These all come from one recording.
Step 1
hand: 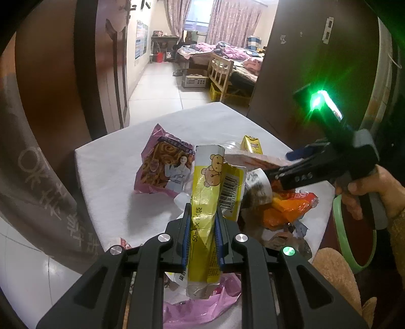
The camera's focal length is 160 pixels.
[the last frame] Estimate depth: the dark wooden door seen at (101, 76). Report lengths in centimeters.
~37.0 cm.
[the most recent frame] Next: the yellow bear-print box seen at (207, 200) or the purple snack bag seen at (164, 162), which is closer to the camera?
The yellow bear-print box.
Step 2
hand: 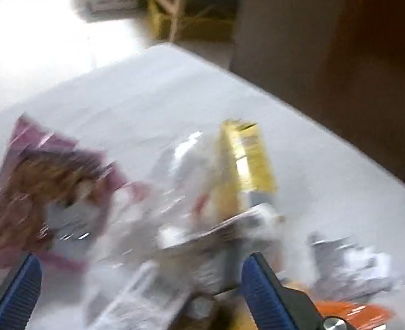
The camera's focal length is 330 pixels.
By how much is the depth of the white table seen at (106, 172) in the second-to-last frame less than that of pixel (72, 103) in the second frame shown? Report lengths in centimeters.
13.2 cm.
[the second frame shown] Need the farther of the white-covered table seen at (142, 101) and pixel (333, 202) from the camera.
The white-covered table seen at (142, 101).
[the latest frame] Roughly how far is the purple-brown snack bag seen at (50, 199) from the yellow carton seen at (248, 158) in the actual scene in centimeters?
~17.7 cm.
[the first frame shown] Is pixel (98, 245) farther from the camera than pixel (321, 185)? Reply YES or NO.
NO.
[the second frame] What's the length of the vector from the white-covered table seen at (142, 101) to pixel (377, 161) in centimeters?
~41.6 cm.
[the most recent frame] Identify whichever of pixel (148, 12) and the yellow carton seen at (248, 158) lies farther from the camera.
Pixel (148, 12).
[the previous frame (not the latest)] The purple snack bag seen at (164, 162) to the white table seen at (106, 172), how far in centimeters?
~14.3 cm.
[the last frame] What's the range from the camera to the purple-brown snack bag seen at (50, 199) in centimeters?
~22.6 cm.
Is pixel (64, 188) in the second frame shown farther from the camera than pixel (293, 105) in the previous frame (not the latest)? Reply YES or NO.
NO.
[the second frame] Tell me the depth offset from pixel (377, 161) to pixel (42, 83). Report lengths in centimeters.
~65.2 cm.
